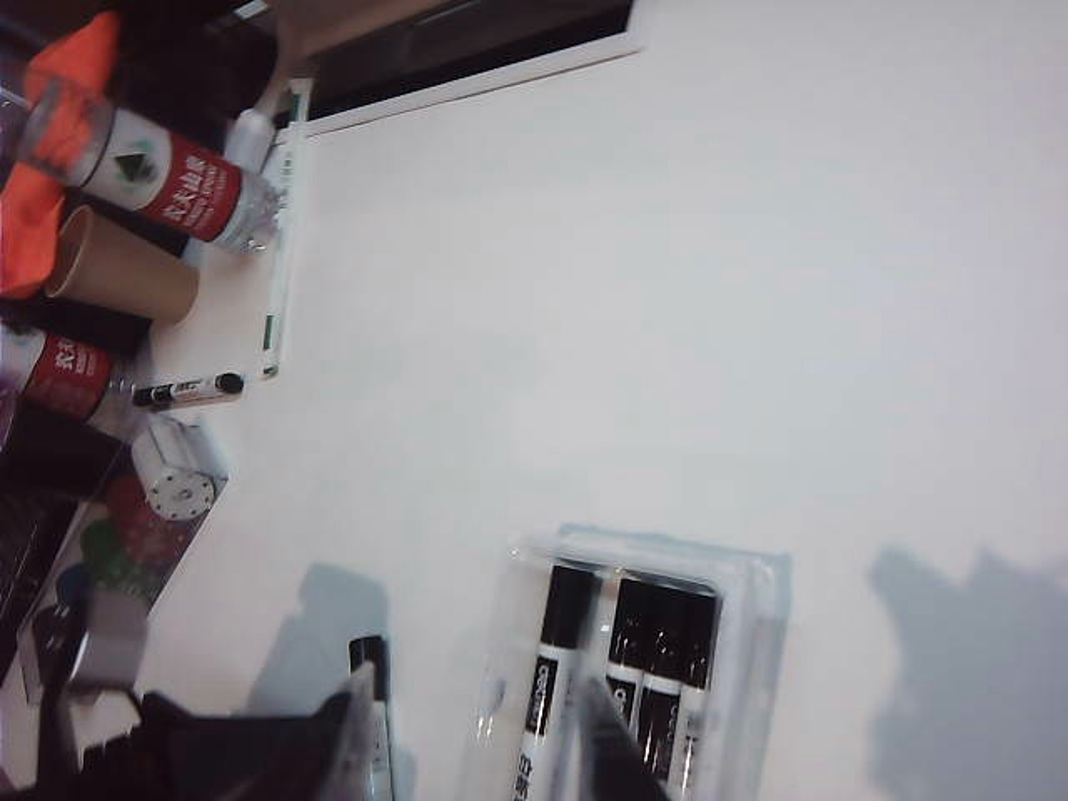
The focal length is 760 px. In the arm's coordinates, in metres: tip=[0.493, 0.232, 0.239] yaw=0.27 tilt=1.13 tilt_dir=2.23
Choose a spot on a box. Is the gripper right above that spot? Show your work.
Box: at (760, 653)
Spot straight below the gripper: (914, 741)
Gap right in the picture: about -0.045 m
Gap up in the picture: about 0.027 m
Picture right, in the arm's axes = (cos(yaw), sin(yaw)) = (cos(0.27), sin(0.27)) = (0.964, 0.267)
Picture up, in the arm's axes = (-sin(yaw), cos(yaw)) = (-0.267, 0.964)
Move = gap right * picture right + gap up * picture up = -0.045 * (0.964, 0.267) + 0.027 * (-0.267, 0.964) = (-0.051, 0.014) m
Target = tip + move = (0.493, 0.232) + (-0.051, 0.014) = (0.442, 0.246) m
Distance to move = sqrt((-0.051)^2 + 0.014^2) = 0.053 m
Lined up (within 0.02 m)? 0.053 >= 0.02, so no
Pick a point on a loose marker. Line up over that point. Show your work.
Loose marker: at (371, 654)
Spot straight below the gripper: (914, 741)
Gap right in the picture: about -0.241 m
Gap up in the picture: about 0.036 m
Picture right, in the arm's axes = (cos(yaw), sin(yaw)) = (cos(0.27), sin(0.27)) = (0.964, 0.267)
Picture up, in the arm's axes = (-sin(yaw), cos(yaw)) = (-0.267, 0.964)
Move = gap right * picture right + gap up * picture up = -0.241 * (0.964, 0.267) + 0.036 * (-0.267, 0.964) = (-0.242, -0.030) m
Target = tip + move = (0.493, 0.232) + (-0.242, -0.030) = (0.251, 0.202) m
Distance to move = sqrt((-0.242)^2 + (-0.030)^2) = 0.244 m
Lined up already (within 0.02 m)? 0.244 >= 0.02, so no
